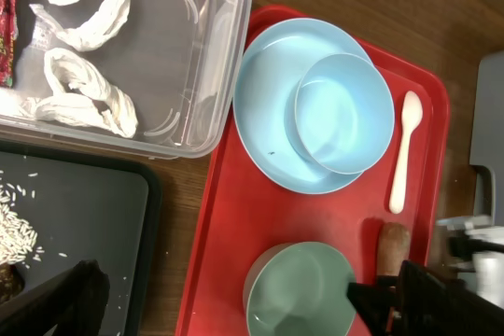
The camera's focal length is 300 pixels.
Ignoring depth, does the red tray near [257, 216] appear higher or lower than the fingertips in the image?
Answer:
The red tray near [257, 216] is higher in the image.
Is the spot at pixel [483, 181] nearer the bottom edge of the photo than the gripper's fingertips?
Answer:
No.
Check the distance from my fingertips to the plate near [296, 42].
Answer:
0.292m from the fingertips.
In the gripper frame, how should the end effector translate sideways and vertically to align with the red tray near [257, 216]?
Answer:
In the tool frame, pointing the fingers straight at the red tray near [257, 216] calls for a shift of 0.005m right and 0.112m down.
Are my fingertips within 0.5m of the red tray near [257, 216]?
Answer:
Yes
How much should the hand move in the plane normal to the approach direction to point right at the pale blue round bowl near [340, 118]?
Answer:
It's 0.101m right and 0.029m down in the gripper's frame.
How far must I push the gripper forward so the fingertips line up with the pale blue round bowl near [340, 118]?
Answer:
0.269m along the approach axis.
